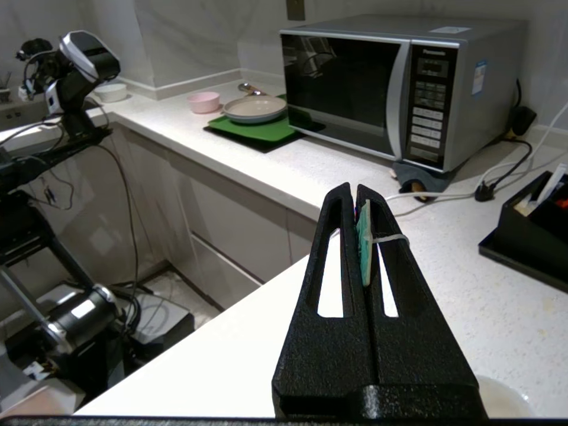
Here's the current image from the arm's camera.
> Depth to the point at (484, 332), please. (in inches) No need to be exact. Say it as you would aloud.
Nineteen inches.
> Tell me how far into the scene the point at (497, 157) sits, measured from the camera. (in inches) No need to be exact. Say it as you would aloud.
Thirty-five inches.
> Which one is closer to the lens, the point at (406, 55) or the point at (149, 392), in this image?
The point at (149, 392).
> I'm trying to tell which is farther from the camera, the point at (183, 281) or the point at (542, 199).
The point at (183, 281).
> What's the length of the vector from the point at (542, 199) to the point at (183, 281), in inches? No need to be exact. Say it as you would aloud.
Sixty-two inches.
> please estimate depth for the point at (122, 49)
(in inches) No need to be exact. Say it as you would aloud.
Sixty-three inches.
